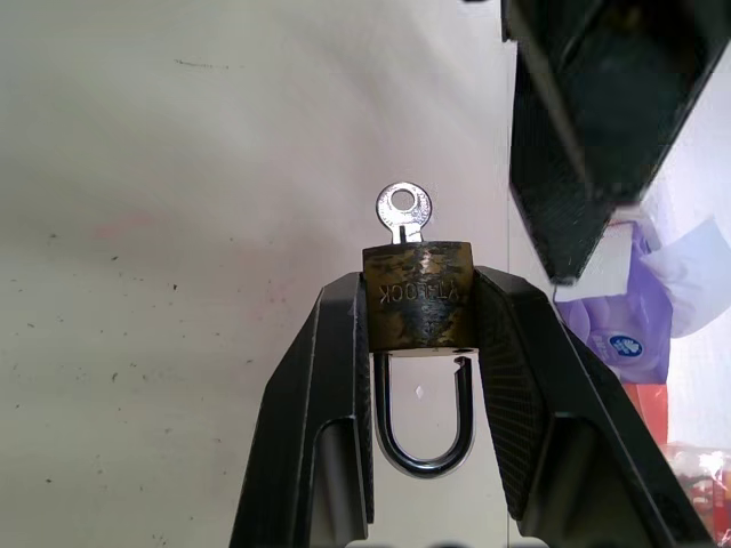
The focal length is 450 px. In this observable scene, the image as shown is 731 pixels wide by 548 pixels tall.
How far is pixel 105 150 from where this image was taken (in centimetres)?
12.2

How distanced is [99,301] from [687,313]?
15.80 inches

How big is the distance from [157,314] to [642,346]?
343 millimetres

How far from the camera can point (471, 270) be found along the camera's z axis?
0.095m

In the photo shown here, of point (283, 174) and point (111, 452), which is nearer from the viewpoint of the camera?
point (111, 452)

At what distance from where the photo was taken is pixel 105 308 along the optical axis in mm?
116

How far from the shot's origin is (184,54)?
0.147 metres

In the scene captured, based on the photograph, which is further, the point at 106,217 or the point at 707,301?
the point at 707,301

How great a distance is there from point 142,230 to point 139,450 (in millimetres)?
59

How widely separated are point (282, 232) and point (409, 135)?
113 mm

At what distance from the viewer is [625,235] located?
13.70 inches

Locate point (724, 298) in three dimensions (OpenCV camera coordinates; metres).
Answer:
(0.275, 0.018, 0.335)

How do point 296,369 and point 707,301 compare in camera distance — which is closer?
point 296,369

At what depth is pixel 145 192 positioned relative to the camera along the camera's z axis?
129 millimetres

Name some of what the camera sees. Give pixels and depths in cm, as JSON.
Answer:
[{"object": "brass padlock", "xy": [419, 299], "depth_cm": 9.0}]

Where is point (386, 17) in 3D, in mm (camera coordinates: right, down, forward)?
(15, -139, 242)

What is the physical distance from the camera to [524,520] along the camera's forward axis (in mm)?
69

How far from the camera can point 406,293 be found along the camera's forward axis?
91 mm
